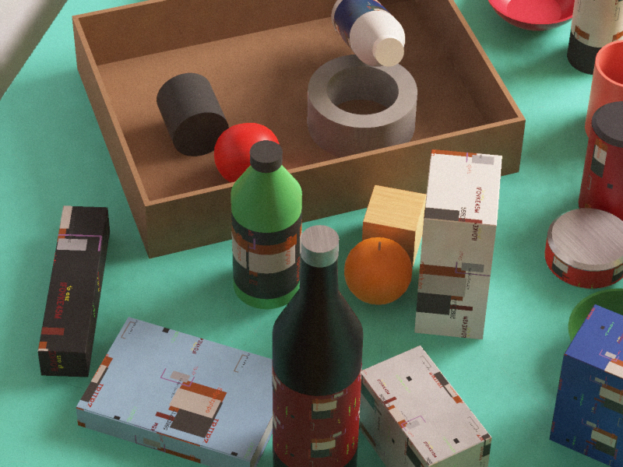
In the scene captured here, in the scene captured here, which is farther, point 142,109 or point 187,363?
point 142,109

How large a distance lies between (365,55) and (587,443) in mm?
485

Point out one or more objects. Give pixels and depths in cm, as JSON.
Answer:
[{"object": "bottle", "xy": [266, 229], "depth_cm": 175.5}]

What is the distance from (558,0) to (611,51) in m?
0.196

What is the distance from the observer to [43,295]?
6.055 feet

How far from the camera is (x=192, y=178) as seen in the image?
195.5 cm

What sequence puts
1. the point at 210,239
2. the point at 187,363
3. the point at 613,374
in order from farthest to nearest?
the point at 210,239 > the point at 187,363 > the point at 613,374

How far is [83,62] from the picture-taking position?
2.014 metres

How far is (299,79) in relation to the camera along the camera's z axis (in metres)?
2.063

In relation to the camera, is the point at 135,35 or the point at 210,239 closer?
the point at 210,239

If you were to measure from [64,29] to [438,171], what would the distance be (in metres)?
0.572

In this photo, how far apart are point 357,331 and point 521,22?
646 mm

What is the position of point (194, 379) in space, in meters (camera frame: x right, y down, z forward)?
(-0.108, 0.135, 1.741)

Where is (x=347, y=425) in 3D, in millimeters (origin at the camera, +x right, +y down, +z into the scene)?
(31, 165, 1620)

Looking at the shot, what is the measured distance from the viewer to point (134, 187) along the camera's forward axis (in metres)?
1.868

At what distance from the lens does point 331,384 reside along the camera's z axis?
1564 mm

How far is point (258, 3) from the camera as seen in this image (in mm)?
2087

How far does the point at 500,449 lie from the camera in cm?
172.3
